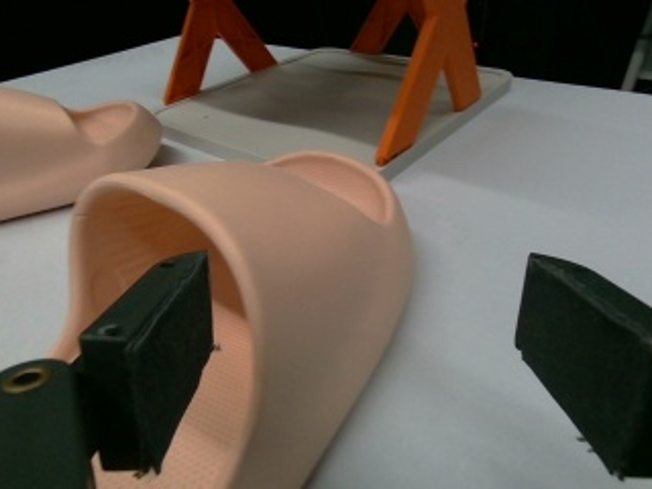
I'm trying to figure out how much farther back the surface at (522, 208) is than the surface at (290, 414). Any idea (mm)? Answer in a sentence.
It's 137 millimeters farther away.
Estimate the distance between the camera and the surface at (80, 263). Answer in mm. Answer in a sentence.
The depth is 152 millimeters.
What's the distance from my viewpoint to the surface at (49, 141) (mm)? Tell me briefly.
269 millimeters or so.
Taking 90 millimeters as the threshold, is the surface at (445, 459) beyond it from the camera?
Yes
